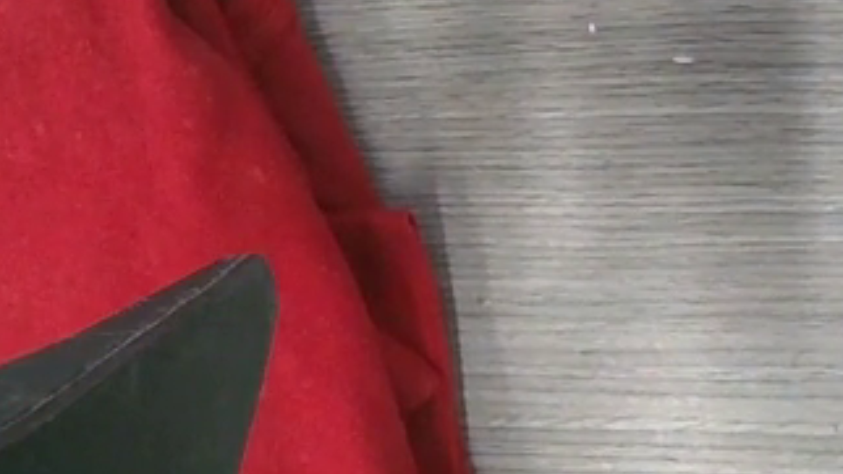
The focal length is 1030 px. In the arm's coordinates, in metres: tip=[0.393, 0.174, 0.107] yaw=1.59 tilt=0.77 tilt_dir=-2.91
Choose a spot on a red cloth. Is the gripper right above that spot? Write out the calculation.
Red cloth: at (6, 142)
Going straight down, the gripper lands at: (644, 200)
Offset right in the picture: about -0.133 m
Offset up in the picture: about 0.014 m
Picture right, in the arm's axes = (cos(yaw), sin(yaw)) = (cos(1.59), sin(1.59)) = (-0.019, 1.000)
Picture up, in the arm's axes = (-sin(yaw), cos(yaw)) = (-1.000, -0.019)
Move = offset right * picture right + offset up * picture up = -0.133 * (-0.019, 1.000) + 0.014 * (-1.000, -0.019) = (-0.011, -0.133) m
Goal = tip + move = (0.393, 0.174) + (-0.011, -0.133) = (0.382, 0.041) m
Distance to move = sqrt((-0.011)^2 + (-0.133)^2) = 0.133 m
Lined up (within 0.02 m)? 0.133 >= 0.02, so no
